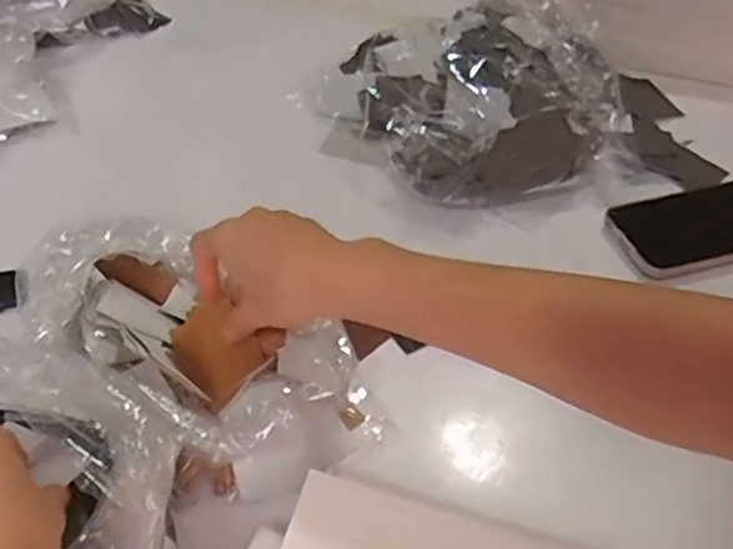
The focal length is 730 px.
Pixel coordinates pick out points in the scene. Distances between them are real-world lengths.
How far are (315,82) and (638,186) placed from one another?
0.319 metres

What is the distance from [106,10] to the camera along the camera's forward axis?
77.8 cm

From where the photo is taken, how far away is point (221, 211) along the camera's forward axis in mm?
646

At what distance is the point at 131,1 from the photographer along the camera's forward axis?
2.706ft

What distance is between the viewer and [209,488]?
1.421ft

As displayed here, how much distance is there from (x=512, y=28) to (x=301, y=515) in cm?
50.6

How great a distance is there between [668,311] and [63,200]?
521mm

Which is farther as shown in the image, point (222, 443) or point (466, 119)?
point (466, 119)

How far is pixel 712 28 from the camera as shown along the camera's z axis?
0.714 metres

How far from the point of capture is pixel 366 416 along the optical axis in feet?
1.573

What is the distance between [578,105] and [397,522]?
403 millimetres

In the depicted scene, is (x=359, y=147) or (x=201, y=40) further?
(x=201, y=40)

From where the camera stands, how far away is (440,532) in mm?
392

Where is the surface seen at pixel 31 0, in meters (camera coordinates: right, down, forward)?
(-0.353, -0.290, 0.752)

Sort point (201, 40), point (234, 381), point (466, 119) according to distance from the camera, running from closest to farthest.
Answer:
point (234, 381) → point (466, 119) → point (201, 40)

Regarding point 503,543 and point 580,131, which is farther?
point 580,131

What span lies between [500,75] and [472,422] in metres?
0.330

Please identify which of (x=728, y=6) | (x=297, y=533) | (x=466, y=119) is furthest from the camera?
(x=728, y=6)

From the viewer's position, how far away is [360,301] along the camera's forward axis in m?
0.367

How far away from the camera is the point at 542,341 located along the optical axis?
1.060ft

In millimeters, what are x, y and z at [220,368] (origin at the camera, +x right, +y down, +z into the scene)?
(-94, 60, 464)

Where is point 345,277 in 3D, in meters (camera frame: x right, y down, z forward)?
(-0.011, 0.002, 0.365)

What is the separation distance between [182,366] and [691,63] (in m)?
0.577
